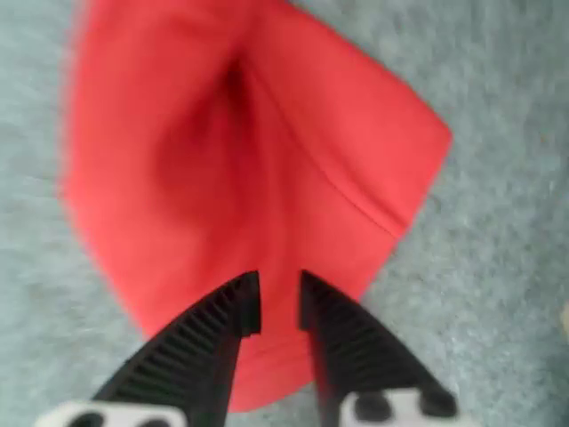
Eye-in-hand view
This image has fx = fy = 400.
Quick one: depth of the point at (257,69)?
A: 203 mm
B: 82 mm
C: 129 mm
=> A
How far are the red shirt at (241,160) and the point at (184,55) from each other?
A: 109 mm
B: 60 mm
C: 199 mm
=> B
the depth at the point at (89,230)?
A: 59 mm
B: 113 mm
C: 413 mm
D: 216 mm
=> D
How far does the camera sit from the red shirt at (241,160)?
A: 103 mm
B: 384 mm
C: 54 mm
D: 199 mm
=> D
